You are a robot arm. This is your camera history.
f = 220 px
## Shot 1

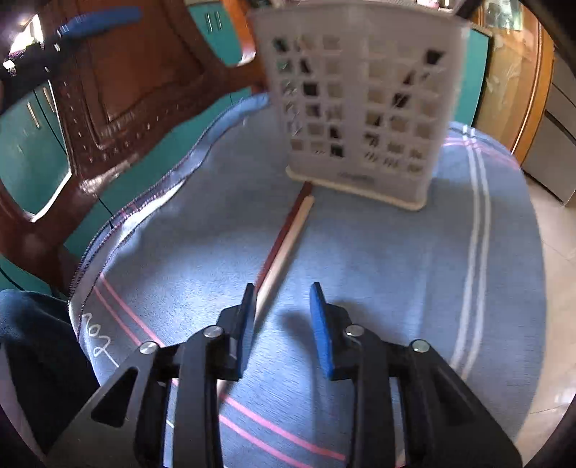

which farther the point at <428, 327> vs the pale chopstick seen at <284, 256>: The pale chopstick seen at <284, 256>
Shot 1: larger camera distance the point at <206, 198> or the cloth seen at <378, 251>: The point at <206, 198>
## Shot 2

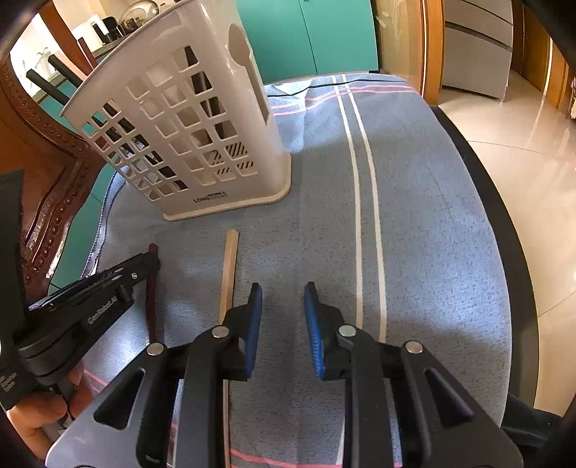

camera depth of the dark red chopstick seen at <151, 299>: 15.1 centimetres
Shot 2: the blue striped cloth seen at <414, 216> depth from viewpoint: 12.8 centimetres
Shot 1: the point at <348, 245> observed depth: 16.1 centimetres
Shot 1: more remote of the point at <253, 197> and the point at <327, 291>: The point at <253, 197>
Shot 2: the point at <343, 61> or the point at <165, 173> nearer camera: The point at <165, 173>
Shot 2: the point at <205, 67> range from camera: 8.3 centimetres
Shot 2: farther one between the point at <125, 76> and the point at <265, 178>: The point at <265, 178>
